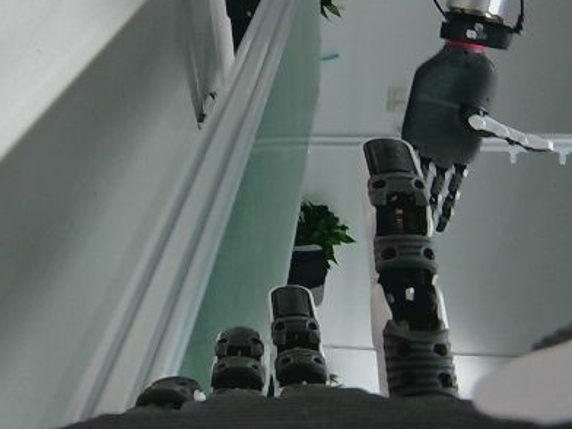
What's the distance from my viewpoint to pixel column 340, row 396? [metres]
About 0.096 metres.
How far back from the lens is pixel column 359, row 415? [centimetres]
Its depth is about 8.9 centimetres.
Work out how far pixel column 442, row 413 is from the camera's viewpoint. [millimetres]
Its depth is about 85 millimetres.
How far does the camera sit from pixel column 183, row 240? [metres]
Close to 0.441 metres.
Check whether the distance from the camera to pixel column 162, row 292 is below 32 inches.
yes
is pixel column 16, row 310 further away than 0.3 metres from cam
yes
